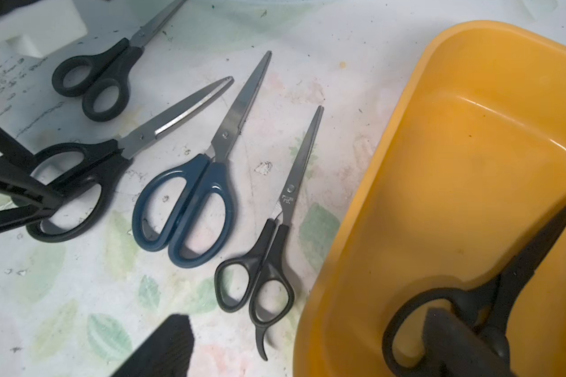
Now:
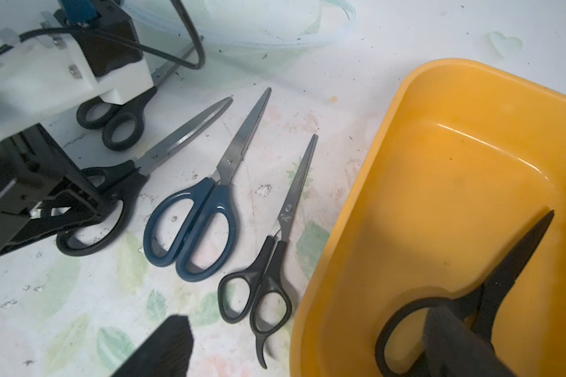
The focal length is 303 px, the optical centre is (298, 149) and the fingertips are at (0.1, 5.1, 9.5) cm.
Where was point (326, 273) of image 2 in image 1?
[336, 265]
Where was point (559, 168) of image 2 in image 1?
out of view
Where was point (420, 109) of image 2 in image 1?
[442, 79]
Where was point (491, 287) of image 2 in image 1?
[508, 277]
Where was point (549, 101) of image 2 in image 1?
out of view
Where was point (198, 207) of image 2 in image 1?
[191, 187]
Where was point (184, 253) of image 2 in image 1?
[177, 237]
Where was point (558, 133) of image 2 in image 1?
out of view
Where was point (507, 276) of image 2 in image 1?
[525, 266]
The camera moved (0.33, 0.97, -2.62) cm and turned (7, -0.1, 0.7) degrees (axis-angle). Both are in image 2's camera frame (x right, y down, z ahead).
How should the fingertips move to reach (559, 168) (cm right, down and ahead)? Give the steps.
In image 1: out of view, so can't triangulate
Depth by eye ≈ 24.4 cm
Right of the camera ≈ 21.1 cm
Down from the camera ≈ 1.4 cm
From the fingertips = (right, down, depth) - fingertips = (21.1, 1.4, 24.4) - (0.1, 5.1, 9.5) = (21.0, -3.7, 14.9) cm
If I closed now, would that point be between the fingertips? no
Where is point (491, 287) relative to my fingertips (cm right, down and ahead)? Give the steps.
In image 1: (508, 277)
Lens distortion: small
With the camera's turn undone = (508, 277) rotated by (-7, 0.1, -0.7) degrees = (524, 321)
Parallax in y = 321 - 287 = 34 px
Pixels from centre = 321 - 149 = 172 px
Depth = (focal length * move down - pixels from centre * move ahead) / parallax = (303 * 0.97 - 172 * (-2.62)) / 34 = (293.91 - (-450.64)) / 34 = 744.55 / 34 = 21.9 cm
Right of the camera ≈ 14.0 cm
Down from the camera ≈ 9.3 cm
From the fingertips = (right, down, depth) - fingertips = (14.0, 9.3, 21.9) - (0.1, 5.1, 9.5) = (13.9, 4.2, 12.4) cm
If I closed now, would that point be between the fingertips? no
